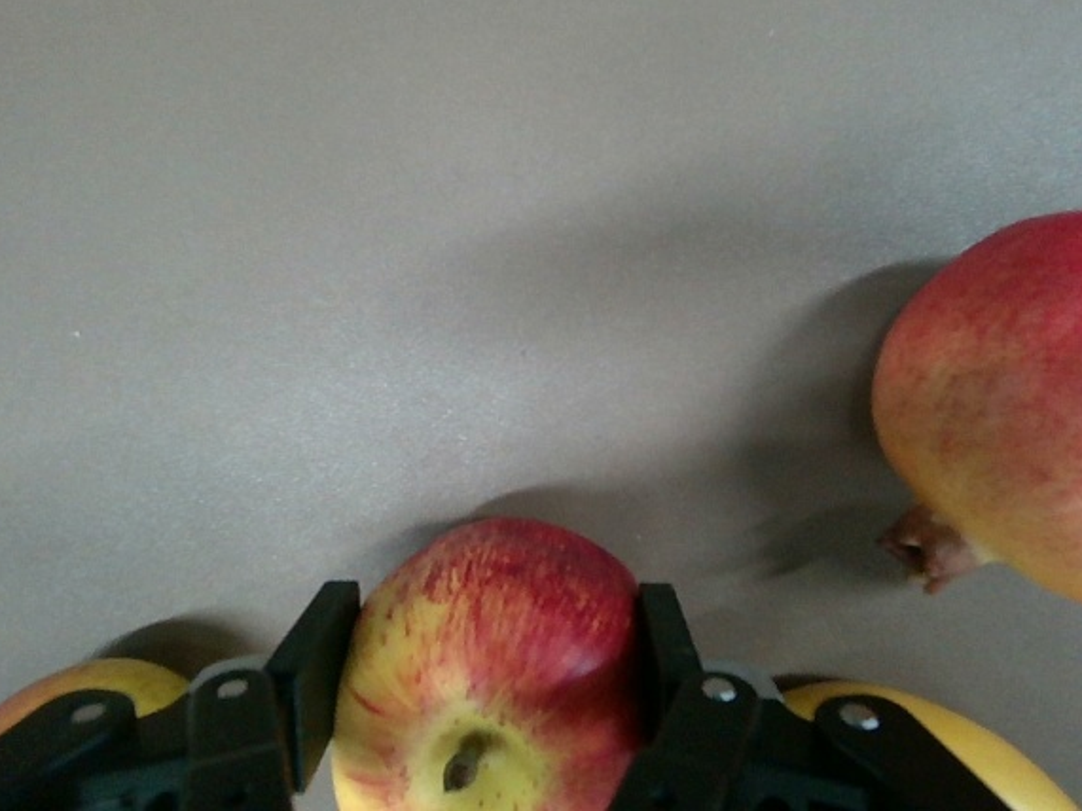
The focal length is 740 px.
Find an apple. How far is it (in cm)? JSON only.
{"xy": [487, 688], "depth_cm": 12.6}
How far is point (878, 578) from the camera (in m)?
0.184
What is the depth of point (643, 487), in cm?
18.9
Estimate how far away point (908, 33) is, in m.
0.181
